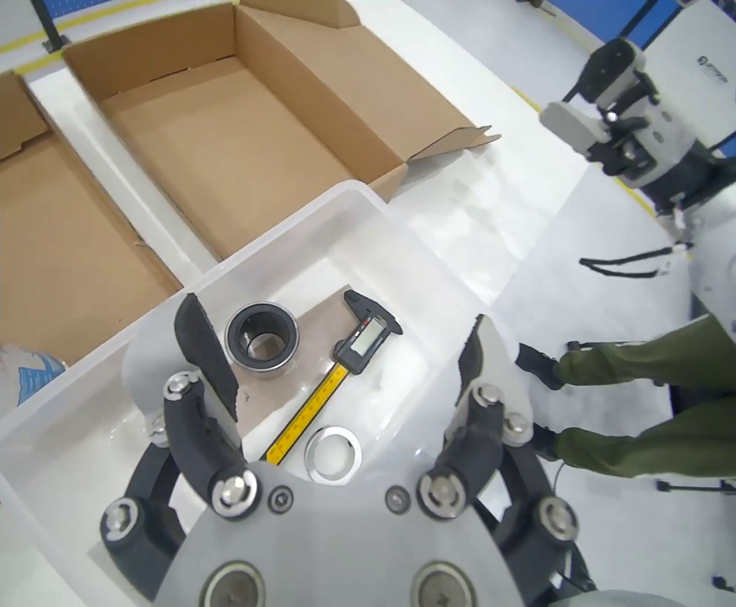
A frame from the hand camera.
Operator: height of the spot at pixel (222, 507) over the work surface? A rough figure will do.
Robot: approx. 202 millimetres
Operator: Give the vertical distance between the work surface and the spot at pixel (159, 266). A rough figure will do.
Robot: approx. 0 millimetres
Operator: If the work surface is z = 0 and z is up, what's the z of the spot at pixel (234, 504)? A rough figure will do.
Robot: approx. 202 millimetres
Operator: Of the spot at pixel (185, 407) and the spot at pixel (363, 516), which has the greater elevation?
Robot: the spot at pixel (363, 516)
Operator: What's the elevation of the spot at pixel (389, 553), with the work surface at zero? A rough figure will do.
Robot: approx. 213 millimetres
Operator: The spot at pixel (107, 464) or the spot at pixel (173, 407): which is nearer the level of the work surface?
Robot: the spot at pixel (107, 464)
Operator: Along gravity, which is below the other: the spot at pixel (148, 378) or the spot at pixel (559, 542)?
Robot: the spot at pixel (148, 378)
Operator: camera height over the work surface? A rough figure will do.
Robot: approx. 273 millimetres
